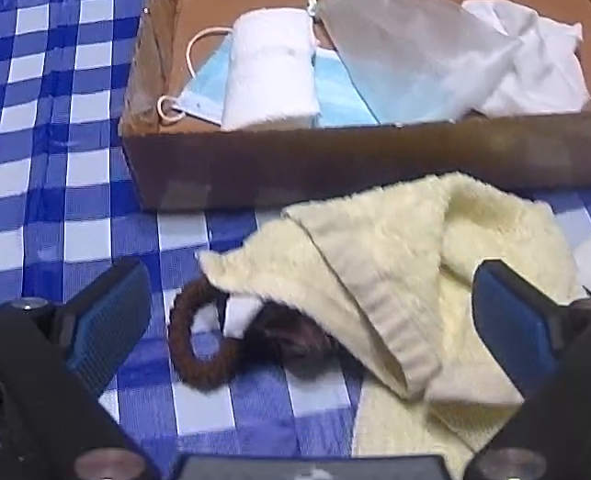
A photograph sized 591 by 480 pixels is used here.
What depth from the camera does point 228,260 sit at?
322mm

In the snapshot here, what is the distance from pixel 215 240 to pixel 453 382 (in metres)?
0.159

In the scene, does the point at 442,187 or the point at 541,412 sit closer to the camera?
the point at 541,412

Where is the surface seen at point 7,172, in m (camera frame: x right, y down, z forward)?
(-0.183, -0.038, 0.410)

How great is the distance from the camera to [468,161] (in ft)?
1.177

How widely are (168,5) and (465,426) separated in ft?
1.128

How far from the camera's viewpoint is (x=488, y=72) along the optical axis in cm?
37.6

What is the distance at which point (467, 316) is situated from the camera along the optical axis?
30.1 centimetres

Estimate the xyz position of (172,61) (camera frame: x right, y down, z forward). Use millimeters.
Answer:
(-85, -121, 454)

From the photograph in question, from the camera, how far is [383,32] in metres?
0.415

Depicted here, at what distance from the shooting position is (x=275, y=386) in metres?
0.330

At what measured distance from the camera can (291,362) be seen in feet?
1.104

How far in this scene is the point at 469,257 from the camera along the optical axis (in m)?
0.315

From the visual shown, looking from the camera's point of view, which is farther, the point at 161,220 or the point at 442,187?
the point at 161,220

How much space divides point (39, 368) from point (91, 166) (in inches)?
13.63

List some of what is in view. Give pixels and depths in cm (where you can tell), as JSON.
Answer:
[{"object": "white cloth", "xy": [534, 64], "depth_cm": 38.9}, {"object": "brown hair tie", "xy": [198, 340]}, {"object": "rolled white towel", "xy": [272, 69], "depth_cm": 40.9}, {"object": "yellow towel", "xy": [424, 266], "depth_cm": 29.7}, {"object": "clear plastic bag", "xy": [405, 37]}, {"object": "shallow cardboard box", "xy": [424, 151], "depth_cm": 34.9}]

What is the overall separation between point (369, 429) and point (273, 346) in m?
0.064
